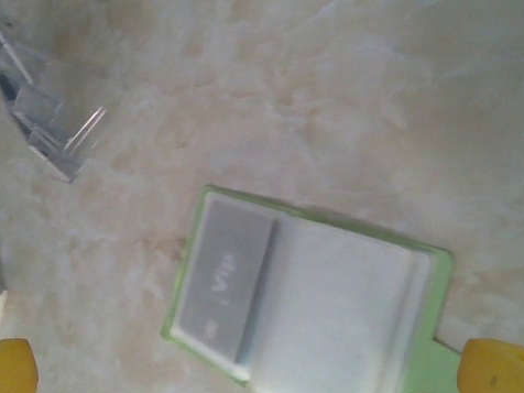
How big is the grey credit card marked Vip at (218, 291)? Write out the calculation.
True size ≈ 9.0 cm
Endpoints: (204, 344), (243, 201)
Apparent size = √((243 − 204)² + (344 − 201)²) = 148 px
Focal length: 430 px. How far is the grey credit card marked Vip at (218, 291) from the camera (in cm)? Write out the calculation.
Distance = focal length × true size ÷ apparent size = 430 × 9.0 ÷ 148 = 26.1 cm
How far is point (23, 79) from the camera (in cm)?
30.5
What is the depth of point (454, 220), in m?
0.20
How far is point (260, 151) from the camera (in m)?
0.27
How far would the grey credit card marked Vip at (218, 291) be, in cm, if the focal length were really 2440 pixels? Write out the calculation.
Distance = focal length × true size ÷ apparent size = 2440 × 9.0 ÷ 148 = 148.4 cm
